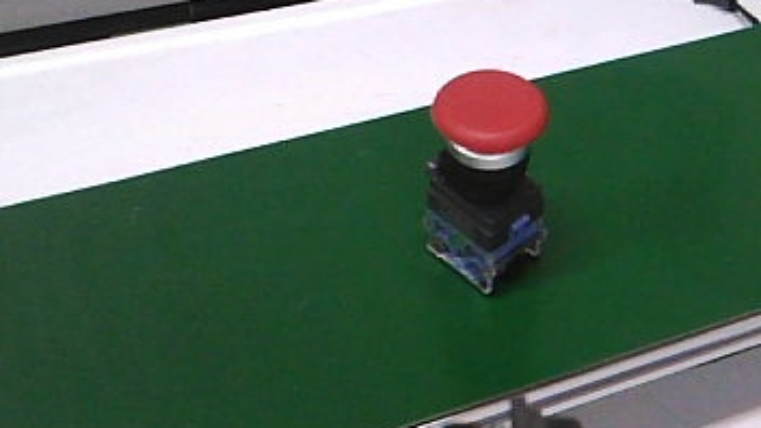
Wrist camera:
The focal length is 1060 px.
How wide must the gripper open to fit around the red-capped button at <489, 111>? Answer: Looks like 3.5 cm.
